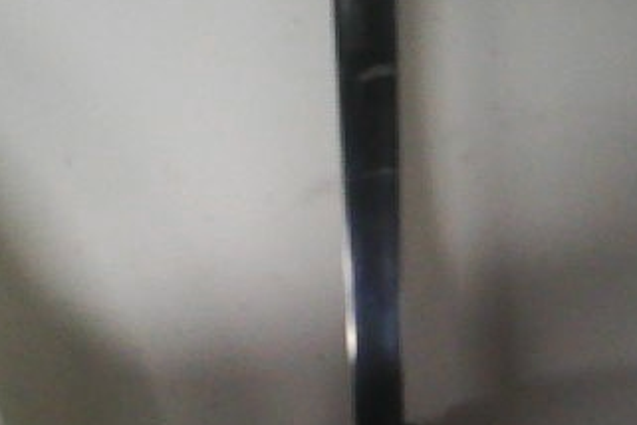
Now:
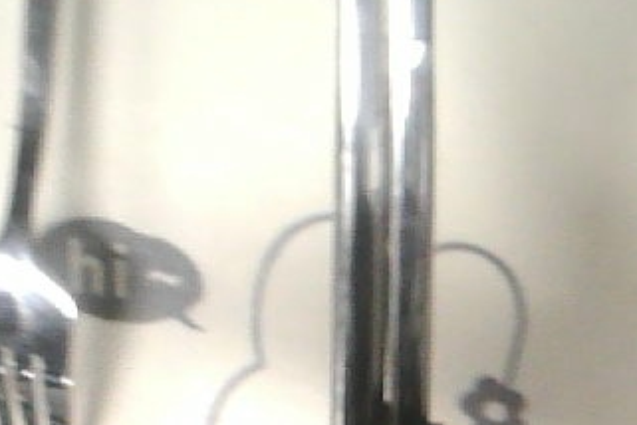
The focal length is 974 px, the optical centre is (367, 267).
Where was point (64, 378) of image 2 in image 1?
out of view
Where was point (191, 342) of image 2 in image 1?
out of view
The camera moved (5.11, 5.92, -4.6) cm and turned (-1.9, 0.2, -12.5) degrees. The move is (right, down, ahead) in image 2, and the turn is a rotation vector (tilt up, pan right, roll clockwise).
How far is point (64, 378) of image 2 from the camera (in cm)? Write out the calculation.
Match in image 1: out of view, so can't triangulate
Depth ≈ 17.3 cm
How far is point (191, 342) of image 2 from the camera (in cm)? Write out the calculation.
Match in image 1: out of view, so can't triangulate
Depth ≈ 17.9 cm
